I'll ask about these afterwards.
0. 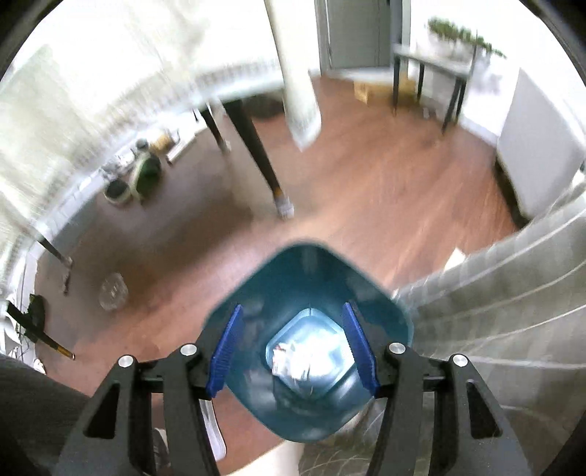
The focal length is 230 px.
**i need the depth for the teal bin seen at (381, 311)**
approx. 30.0 centimeters

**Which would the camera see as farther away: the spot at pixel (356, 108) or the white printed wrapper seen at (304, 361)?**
the spot at pixel (356, 108)

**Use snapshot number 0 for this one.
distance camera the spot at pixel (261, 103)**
approx. 103.4 centimeters

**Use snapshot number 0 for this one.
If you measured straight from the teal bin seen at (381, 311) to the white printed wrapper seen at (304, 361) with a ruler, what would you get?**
approx. 26.7 centimeters

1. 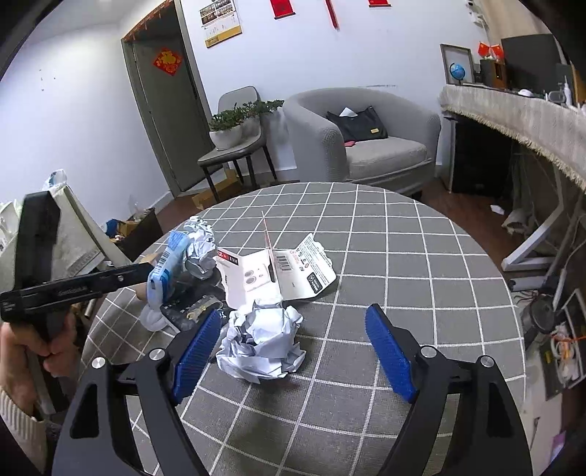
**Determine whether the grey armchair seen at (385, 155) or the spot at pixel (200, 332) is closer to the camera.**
the spot at pixel (200, 332)

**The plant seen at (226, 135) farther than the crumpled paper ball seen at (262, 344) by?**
approx. 115.8 centimeters

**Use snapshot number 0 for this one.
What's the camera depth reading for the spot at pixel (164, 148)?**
approx. 113.8 centimeters

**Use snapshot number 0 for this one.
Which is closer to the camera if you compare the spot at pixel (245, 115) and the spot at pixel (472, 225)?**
the spot at pixel (245, 115)

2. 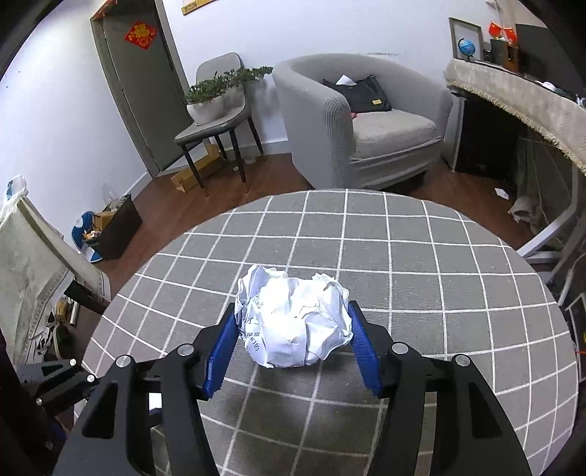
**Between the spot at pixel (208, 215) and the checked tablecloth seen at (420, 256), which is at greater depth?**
the spot at pixel (208, 215)

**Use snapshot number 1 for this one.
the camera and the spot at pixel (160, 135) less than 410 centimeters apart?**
yep

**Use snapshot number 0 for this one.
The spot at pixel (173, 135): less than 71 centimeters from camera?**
nope

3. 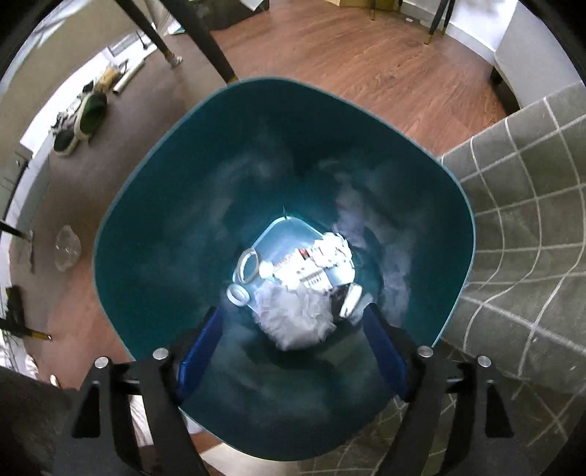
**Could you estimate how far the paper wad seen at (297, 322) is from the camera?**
approx. 30.5 centimeters

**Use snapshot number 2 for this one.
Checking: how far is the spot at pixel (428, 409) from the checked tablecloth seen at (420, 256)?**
approx. 11.7 centimeters

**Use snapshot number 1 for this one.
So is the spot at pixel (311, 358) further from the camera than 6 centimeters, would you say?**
yep

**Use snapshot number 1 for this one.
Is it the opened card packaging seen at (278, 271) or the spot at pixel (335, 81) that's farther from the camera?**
the spot at pixel (335, 81)

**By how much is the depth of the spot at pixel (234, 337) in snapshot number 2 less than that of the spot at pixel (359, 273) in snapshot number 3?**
26.7 centimeters

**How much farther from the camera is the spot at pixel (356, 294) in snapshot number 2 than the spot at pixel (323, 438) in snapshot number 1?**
5.7 centimeters

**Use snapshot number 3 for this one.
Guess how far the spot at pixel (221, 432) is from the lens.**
approx. 9.6 centimeters

